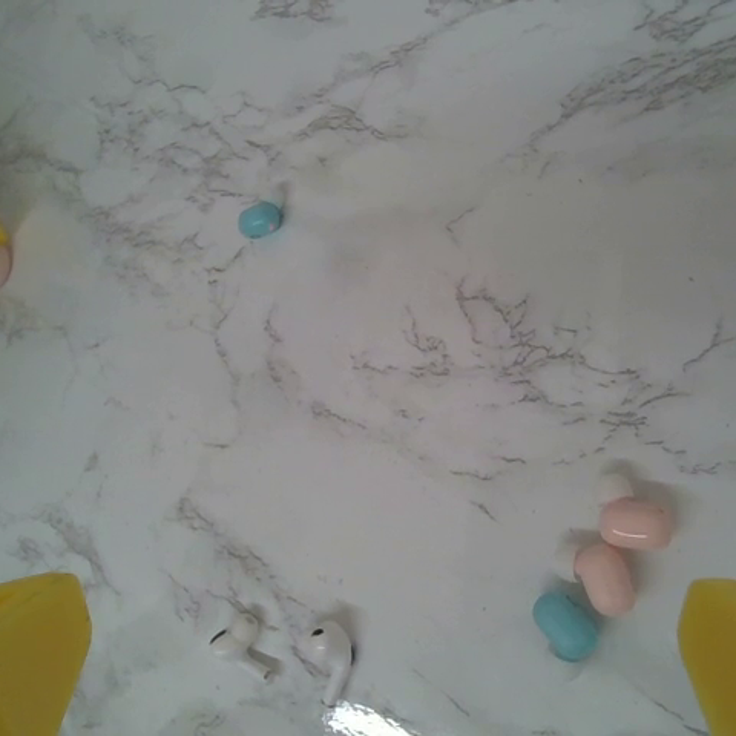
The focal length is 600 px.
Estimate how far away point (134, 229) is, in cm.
36.5
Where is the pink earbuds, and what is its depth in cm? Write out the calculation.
Pixel: (637, 522)
Opposite edges: (600, 512), (667, 512)
Apparent size = 667 − 600 = 67 px
Actual size ≈ 1.9 cm
Depth = focal length × actual size ÷ apparent size = 600 × 1.9 ÷ 67 = 17.0 cm
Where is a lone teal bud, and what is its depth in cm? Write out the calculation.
Pixel: (259, 218)
Opposite edges: (238, 220), (282, 220)
Apparent size = 282 − 238 = 44 px
Actual size ≈ 2.2 cm
Depth = focal length × actual size ÷ apparent size = 600 × 2.2 ÷ 44 = 30.0 cm
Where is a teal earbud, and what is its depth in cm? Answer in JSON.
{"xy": [565, 626], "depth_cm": 18.8}
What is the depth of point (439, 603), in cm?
22.5
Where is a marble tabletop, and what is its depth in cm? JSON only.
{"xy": [503, 200], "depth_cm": 23.6}
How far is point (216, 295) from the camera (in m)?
0.316
